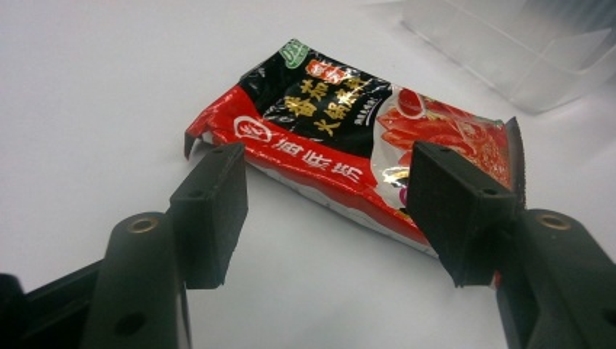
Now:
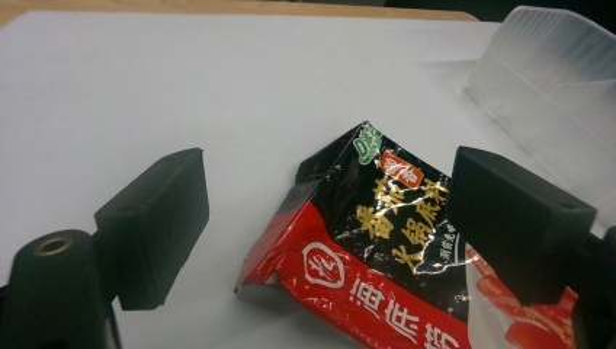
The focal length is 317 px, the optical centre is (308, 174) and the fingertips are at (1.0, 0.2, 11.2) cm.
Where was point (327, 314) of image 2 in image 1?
[254, 153]
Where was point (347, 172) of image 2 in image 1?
[275, 72]
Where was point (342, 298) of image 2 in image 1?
[267, 147]
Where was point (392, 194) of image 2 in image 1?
[318, 88]
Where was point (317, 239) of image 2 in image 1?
[248, 114]
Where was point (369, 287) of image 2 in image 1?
[292, 144]
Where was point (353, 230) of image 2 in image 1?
[281, 112]
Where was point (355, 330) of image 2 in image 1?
[276, 162]
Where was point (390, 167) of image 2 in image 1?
[316, 71]
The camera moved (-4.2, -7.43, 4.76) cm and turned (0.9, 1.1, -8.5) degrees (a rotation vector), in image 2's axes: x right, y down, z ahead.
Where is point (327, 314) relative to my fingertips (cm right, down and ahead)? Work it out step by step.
Same point in image 1: (254, 153)
Lens distortion: small
With the camera's turn undone = (254, 153) rotated by (-0.9, -1.1, 8.5) degrees = (251, 150)
Shift in y = 150 - 314 = -164 px
Pixels from centre = 150 - 174 = -24 px
Depth = (focal length × move down - pixels from centre × move ahead) / shift = (317 × (-7.43) - (-24) × 4.76) / (-164) = (-2355.31 - (-114.24)) / (-164) = -2241.07 / (-164) = 13.7 cm
Right of the camera = (x - centre x) × depth / focal length = (327 - 308) × 13.7 / 317 = 0.8 cm
Down from the camera = (y - centre y) × depth / focal length = (314 - 174) × 13.7 / 317 = 6.1 cm
From the fingertips = (right, down, depth) - fingertips = (0.8, 6.1, 13.7) - (1.0, 0.2, 11.2) = (-0.2, 5.9, 2.5) cm
Is that point where the fingertips would close? no
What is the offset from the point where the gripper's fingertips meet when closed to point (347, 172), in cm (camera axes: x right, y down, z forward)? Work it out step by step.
Same point in image 1: (275, 72)
Lens distortion: small
With the camera's turn undone = (275, 72) rotated by (-0.9, -1.1, 8.5) degrees = (284, 73)
Shift in y = 73 - 172 = -99 px
Pixels from centre = 73 - 174 = -101 px
Depth = (focal length × move down - pixels from centre × move ahead) / shift = (317 × (-7.43) - (-101) × 4.76) / (-99) = (-2355.31 - (-480.76)) / (-99) = -1874.55 / (-99) = 18.9 cm
Right of the camera = (x - centre x) × depth / focal length = (347 - 308) × 18.9 / 317 = 2.3 cm
Down from the camera = (y - centre y) × depth / focal length = (172 - 174) × 18.9 / 317 = -0.1 cm
From the fingertips = (right, down, depth) - fingertips = (2.3, -0.1, 18.9) - (1.0, 0.2, 11.2) = (1.3, -0.3, 7.7) cm
Is that point where the fingertips would close? no
